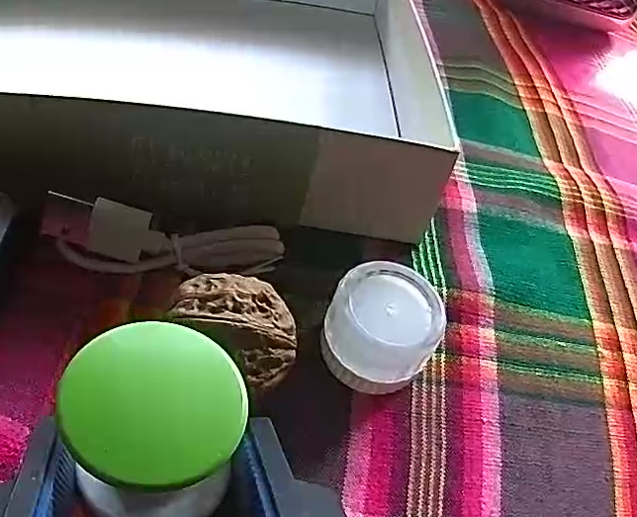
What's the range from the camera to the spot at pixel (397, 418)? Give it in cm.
14.2 centimetres.

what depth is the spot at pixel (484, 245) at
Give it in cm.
18.7 centimetres.

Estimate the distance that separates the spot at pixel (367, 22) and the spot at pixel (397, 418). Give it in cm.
19.1 centimetres.

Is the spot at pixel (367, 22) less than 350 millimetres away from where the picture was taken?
Yes.

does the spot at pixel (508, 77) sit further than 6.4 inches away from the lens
Yes.

